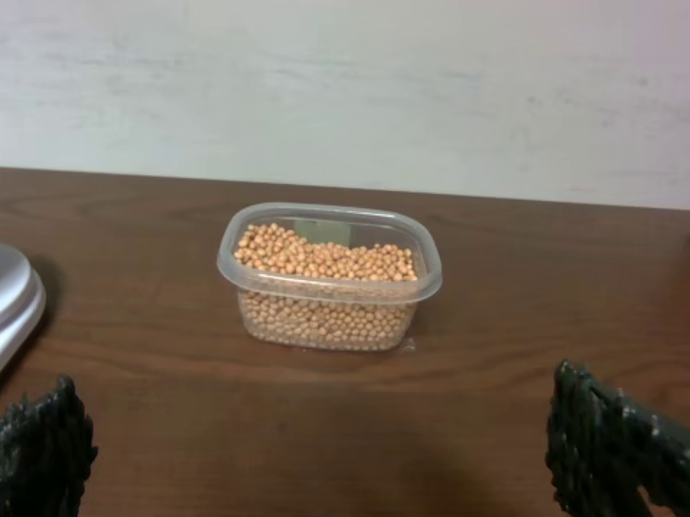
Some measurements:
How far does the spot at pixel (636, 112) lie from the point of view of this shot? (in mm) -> 599 mm.
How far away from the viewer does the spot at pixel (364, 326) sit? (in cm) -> 33.5 cm.
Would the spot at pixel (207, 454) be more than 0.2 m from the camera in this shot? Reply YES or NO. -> YES.
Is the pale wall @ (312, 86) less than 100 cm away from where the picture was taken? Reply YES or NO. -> YES.
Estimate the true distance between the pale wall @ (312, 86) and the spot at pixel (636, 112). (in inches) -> 15.7 in.
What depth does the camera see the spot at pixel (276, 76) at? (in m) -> 0.545 m.
